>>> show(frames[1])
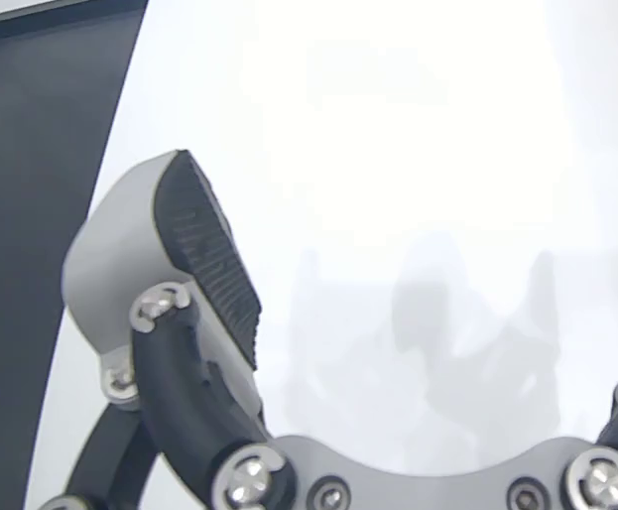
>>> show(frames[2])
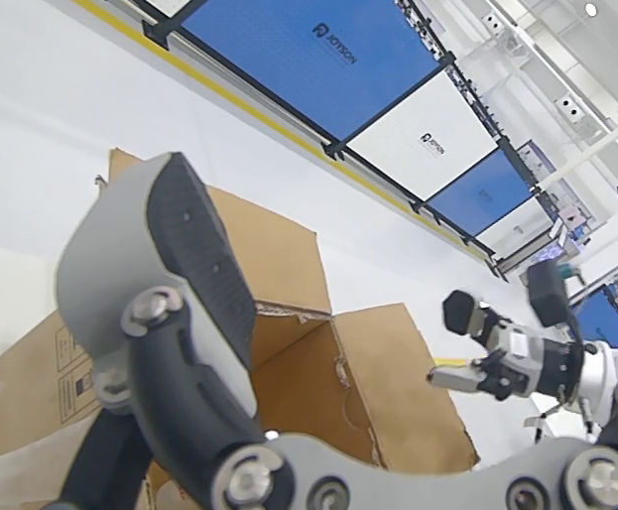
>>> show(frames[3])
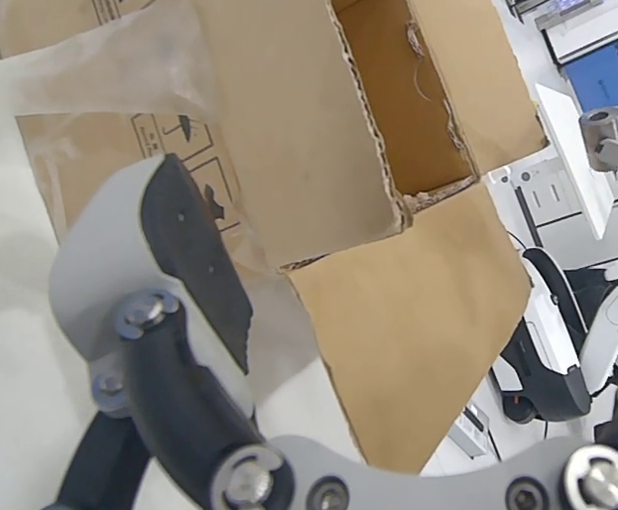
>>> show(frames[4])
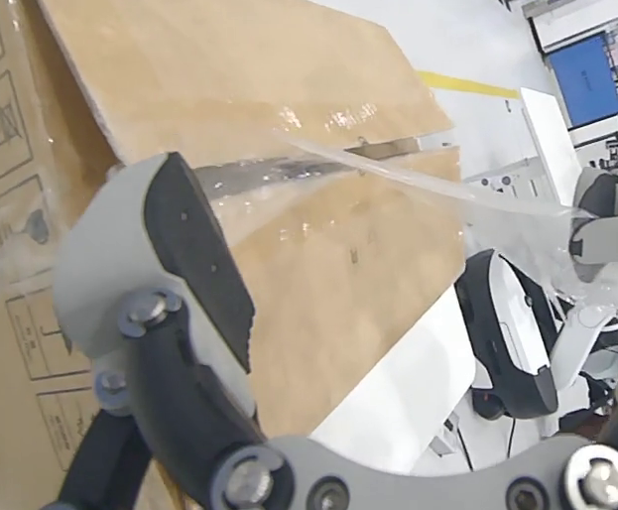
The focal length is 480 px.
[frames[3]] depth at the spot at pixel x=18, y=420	30 centimeters.
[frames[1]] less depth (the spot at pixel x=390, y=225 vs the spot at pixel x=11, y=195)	The spot at pixel x=390, y=225.
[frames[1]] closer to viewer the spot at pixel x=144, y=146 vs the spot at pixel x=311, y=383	The spot at pixel x=311, y=383.
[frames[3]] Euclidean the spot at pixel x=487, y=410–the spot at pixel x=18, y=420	189 centimeters.
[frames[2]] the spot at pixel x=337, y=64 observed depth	284 centimeters.
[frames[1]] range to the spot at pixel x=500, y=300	21 centimeters.
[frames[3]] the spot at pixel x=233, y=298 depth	12 centimeters.
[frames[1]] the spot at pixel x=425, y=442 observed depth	21 centimeters.
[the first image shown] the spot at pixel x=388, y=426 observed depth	22 centimeters.
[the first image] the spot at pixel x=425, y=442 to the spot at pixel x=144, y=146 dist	23 centimeters.
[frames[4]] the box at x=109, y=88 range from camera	18 centimeters.
